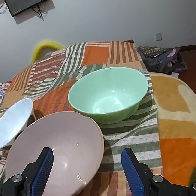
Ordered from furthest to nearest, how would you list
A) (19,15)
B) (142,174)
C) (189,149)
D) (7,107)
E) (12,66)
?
1. (12,66)
2. (19,15)
3. (7,107)
4. (189,149)
5. (142,174)

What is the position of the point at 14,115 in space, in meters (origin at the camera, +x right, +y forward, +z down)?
(-0.218, 0.323, 0.041)

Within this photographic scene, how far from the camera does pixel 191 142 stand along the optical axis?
0.177 meters

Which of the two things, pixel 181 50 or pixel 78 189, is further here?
pixel 181 50

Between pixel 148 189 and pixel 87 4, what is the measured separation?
1.491 metres

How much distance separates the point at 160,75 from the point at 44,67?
554 millimetres

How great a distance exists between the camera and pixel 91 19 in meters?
1.284

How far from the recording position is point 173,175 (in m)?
0.148

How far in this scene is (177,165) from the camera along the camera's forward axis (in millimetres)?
156

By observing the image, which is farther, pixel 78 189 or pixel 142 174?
pixel 78 189

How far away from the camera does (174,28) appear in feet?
4.764

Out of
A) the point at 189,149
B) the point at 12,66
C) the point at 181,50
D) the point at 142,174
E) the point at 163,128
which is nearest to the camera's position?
the point at 142,174

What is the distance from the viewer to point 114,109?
10.80 inches

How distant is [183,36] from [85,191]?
6.663 ft

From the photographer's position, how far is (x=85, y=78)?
0.303 m

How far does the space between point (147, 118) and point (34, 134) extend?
0.635ft

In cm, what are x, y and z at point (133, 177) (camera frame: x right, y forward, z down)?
(2.5, 8.2, 5.2)

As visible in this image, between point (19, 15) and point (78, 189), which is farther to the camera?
point (19, 15)

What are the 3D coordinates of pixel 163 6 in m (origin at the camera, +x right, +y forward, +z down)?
(0.758, 1.266, -1.076)

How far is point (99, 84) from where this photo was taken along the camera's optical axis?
1.010 ft

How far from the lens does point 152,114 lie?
0.726 feet

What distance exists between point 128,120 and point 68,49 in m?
0.572

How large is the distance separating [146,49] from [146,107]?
1.297 m
